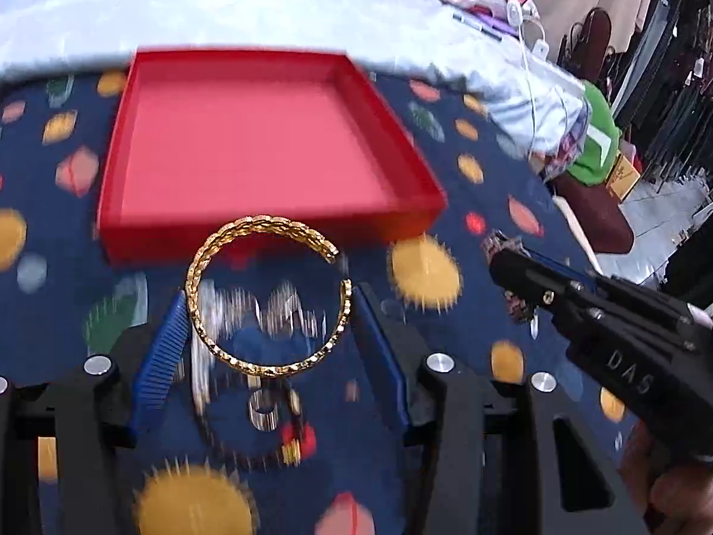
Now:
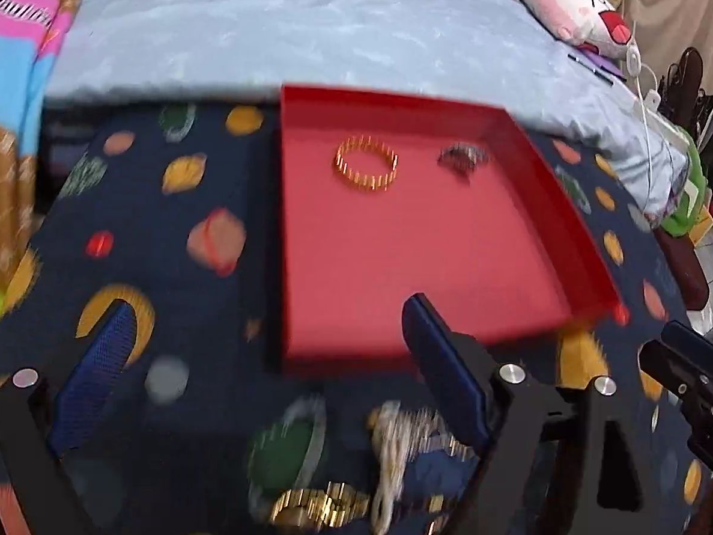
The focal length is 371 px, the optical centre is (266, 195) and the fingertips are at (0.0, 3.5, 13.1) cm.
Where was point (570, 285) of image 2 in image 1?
[402, 191]
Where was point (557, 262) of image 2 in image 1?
[389, 172]
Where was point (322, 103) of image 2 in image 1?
[171, 60]
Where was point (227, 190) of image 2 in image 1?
[92, 135]
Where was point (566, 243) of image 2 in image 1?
[393, 155]
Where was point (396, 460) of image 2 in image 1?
[207, 325]
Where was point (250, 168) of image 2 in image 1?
[111, 118]
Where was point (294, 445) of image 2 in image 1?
[123, 316]
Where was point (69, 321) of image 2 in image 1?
out of view
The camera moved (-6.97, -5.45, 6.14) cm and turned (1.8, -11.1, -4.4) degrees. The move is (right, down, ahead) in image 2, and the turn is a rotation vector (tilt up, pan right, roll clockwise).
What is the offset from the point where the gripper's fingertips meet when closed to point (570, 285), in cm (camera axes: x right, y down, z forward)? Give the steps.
In image 1: (402, 191)
Lens distortion: too large to triangulate
Estimated depth ≈ 21.7 cm
Right of the camera ≈ 24.6 cm
Down from the camera ≈ 7.2 cm
Offset = (right, down, depth) - fingertips = (24.6, 7.2, 21.7) - (0.0, 3.5, 13.1) = (24.6, 3.7, 8.6) cm
Would the fingertips close on that exact spot? no
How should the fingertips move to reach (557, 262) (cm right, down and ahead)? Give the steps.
In image 1: (389, 172)
Lens distortion: too large to triangulate
Estimated depth ≈ 23.7 cm
Right of the camera ≈ 24.5 cm
Down from the camera ≈ 5.6 cm
Offset = (right, down, depth) - fingertips = (24.5, 5.6, 23.7) - (0.0, 3.5, 13.1) = (24.5, 2.1, 10.6) cm
Would the fingertips close on that exact spot? no
